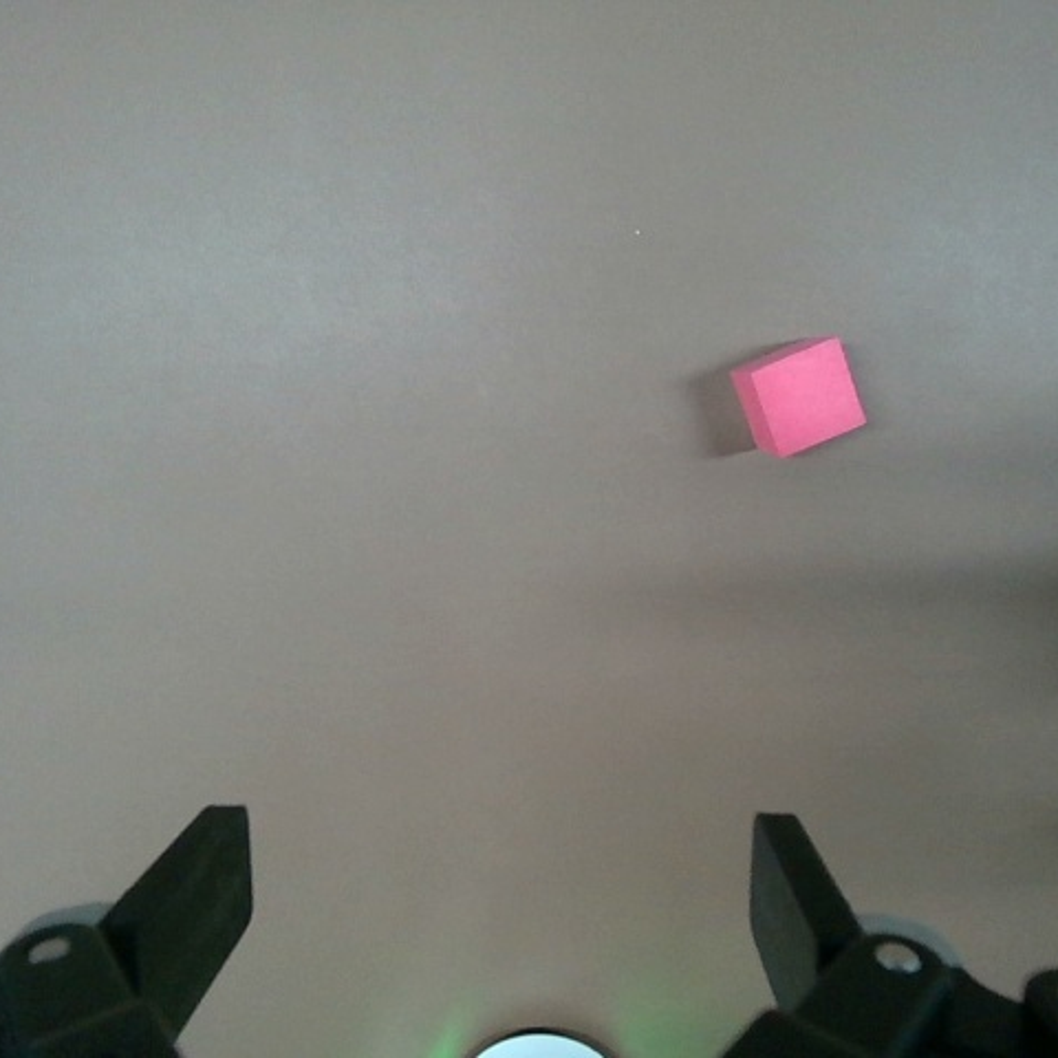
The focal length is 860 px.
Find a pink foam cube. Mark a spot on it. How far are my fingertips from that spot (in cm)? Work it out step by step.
Where the fingertips would meet: at (502, 861), depth ~ 16.4 cm
Pink foam cube: at (796, 391), depth ~ 53.8 cm
Ahead = object depth - fingertip depth = 53.8 - 16.4 = 37.4 cm
Right of the fingertips ~ 16.2 cm
Down from the fingertips ~ -15.5 cm
Straight-line distance = sqrt(ahead**2 + right**2 + down**2) = sqrt(37.4**2 + 16.2**2 + (-15.5)**2) = 43.6 cm
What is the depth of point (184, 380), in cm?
59.6
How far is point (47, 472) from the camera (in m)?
0.611
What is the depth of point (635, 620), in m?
0.635
